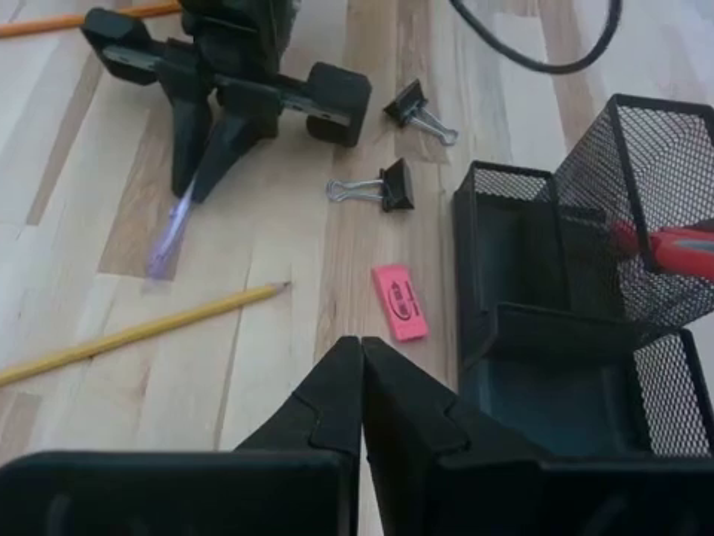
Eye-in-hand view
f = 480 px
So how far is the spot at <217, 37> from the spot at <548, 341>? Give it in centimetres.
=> roughly 25.8 centimetres
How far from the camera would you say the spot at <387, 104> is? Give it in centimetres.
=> roughly 36.5 centimetres
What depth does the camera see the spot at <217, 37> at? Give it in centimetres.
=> roughly 28.5 centimetres
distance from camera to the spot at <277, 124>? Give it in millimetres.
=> roughly 316 millimetres
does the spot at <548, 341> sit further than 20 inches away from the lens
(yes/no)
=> no
